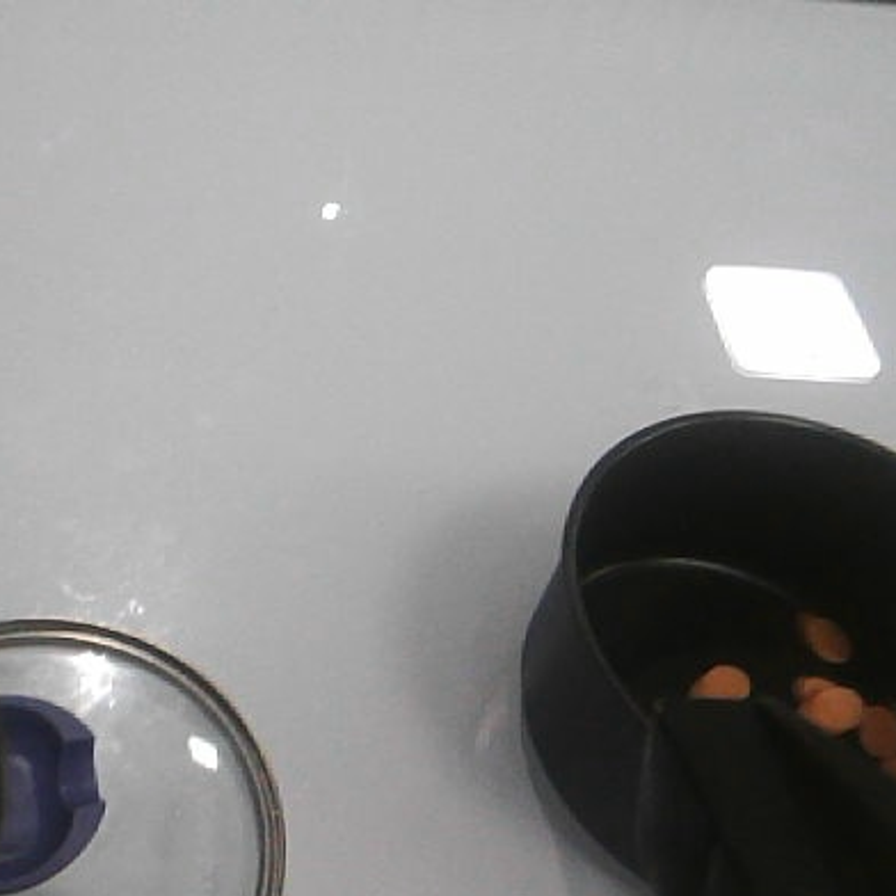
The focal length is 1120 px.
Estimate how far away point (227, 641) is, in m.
0.427
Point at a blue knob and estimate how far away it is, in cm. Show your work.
Location: (46, 792)
Endpoints: (36, 885), (57, 708)
Span in the image = √((57 - 36)² + (885 - 708)²) = 178 px
Physical span ≈ 5.2 cm
Distance = focal length · physical span / span in the image = 1120 · 5.2 / 178 = 32.7 cm
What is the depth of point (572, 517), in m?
0.369
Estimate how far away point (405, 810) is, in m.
0.394
